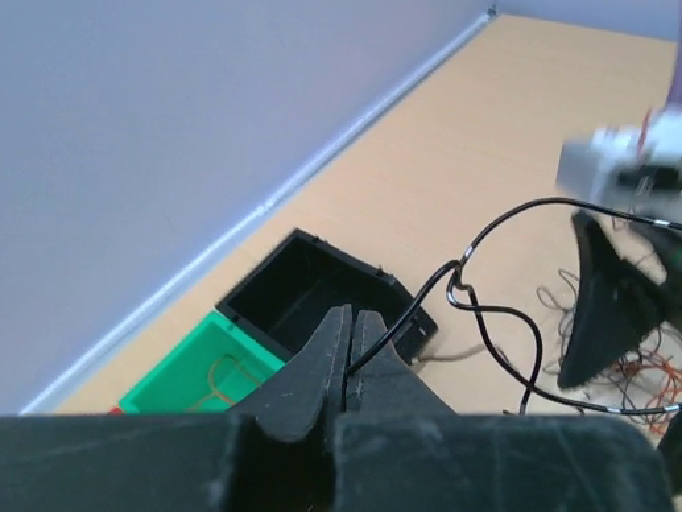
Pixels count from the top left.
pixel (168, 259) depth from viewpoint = 67cm.
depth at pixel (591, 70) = 70cm.
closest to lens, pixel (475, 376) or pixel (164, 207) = Pixel (475, 376).
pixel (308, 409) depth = 8cm.
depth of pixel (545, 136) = 64cm.
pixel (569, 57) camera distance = 73cm.
